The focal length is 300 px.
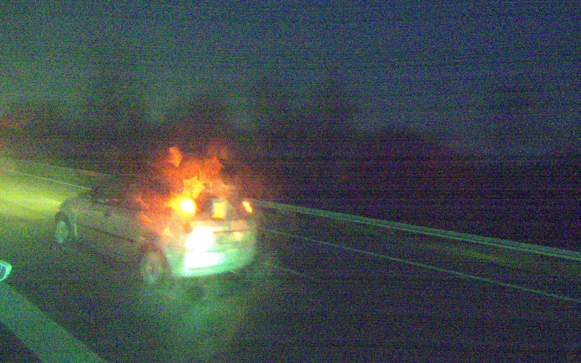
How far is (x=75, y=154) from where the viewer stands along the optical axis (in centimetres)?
3635

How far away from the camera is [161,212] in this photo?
378cm

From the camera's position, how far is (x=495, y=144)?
18250 millimetres

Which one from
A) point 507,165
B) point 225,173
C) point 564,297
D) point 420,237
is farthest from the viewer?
point 225,173

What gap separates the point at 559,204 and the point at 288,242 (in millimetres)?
14758

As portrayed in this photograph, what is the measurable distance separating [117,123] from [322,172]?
2455cm

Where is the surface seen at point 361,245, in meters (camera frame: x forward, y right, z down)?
(9.89, 2.32, 1.77)

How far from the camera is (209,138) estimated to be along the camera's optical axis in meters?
27.9

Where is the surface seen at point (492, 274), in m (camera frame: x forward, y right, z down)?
(8.15, 5.48, 2.22)

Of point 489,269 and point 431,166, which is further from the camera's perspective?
point 431,166

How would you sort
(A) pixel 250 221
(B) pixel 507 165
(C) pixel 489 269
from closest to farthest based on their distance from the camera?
1. (A) pixel 250 221
2. (C) pixel 489 269
3. (B) pixel 507 165

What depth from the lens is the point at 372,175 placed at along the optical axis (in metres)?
19.4

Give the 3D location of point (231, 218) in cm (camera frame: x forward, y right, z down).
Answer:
(333, -67, 31)

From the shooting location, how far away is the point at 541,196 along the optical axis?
47.4ft

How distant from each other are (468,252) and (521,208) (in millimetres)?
6742

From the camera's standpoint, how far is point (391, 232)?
13820mm

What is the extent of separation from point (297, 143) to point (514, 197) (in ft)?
39.9

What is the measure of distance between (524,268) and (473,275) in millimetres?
3886

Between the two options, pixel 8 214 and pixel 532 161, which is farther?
pixel 532 161

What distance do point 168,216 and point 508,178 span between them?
17282mm

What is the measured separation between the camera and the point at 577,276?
9.66m

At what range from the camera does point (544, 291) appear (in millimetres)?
6799

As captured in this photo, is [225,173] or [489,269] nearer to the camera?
[489,269]
